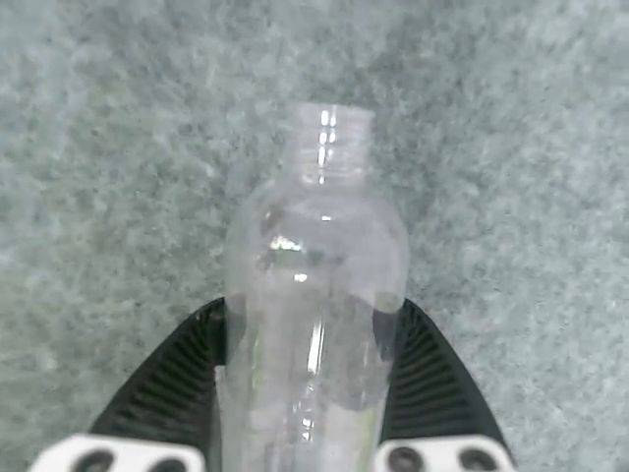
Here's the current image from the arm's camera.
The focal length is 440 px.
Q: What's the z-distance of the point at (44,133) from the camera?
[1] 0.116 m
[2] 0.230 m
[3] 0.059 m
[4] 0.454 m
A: 1
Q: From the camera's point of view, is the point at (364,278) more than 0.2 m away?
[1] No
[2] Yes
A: 1
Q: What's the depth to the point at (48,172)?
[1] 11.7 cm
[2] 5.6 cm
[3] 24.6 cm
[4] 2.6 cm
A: 1
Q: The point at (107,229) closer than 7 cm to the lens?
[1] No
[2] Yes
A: 1
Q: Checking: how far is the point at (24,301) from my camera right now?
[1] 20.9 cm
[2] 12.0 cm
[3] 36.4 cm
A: 2
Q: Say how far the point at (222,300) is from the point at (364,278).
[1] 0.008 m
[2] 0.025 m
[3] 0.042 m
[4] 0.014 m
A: 3
